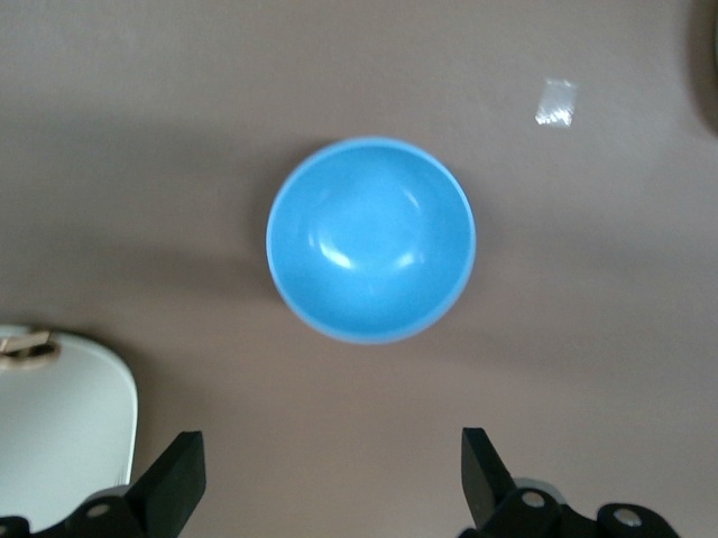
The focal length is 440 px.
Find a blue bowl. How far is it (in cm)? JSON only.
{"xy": [373, 232], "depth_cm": 33.2}
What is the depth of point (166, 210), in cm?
31.9
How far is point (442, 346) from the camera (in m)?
0.371
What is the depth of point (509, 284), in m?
0.356
